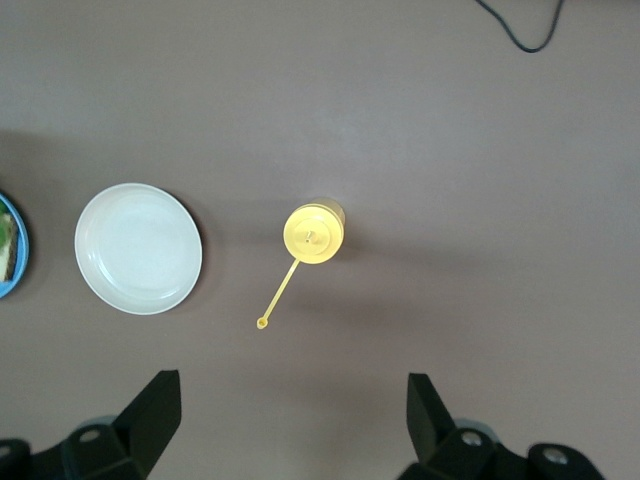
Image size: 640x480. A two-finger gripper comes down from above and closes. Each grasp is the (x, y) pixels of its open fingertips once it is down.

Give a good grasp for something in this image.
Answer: [[286, 208], [342, 257]]

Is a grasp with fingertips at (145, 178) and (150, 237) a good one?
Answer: Yes

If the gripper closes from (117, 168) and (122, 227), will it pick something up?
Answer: No

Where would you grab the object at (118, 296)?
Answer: [[148, 238], [155, 181]]

